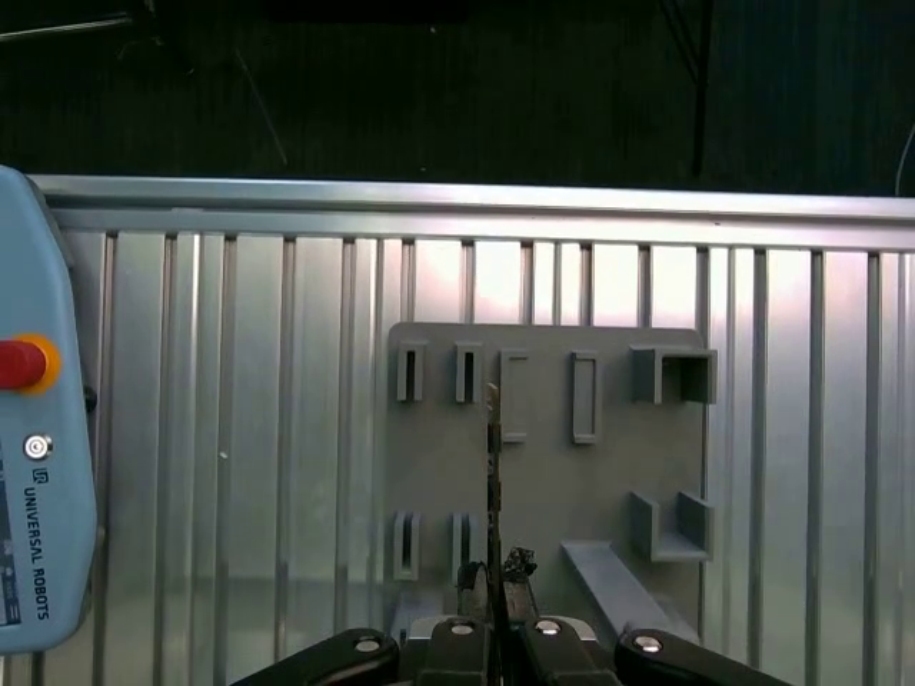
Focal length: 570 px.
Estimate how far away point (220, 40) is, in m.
1.164
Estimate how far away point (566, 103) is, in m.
1.184
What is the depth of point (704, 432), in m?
0.374
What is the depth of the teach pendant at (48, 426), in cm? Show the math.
Real span ≈ 26.3 cm
Edge pixels: (48, 212), (48, 648)
Span in pixels = 648 - 212 = 436 px
Distance from the camera = focal length * real span / span in pixels = 570 * 26.3 / 436 = 34.4 cm
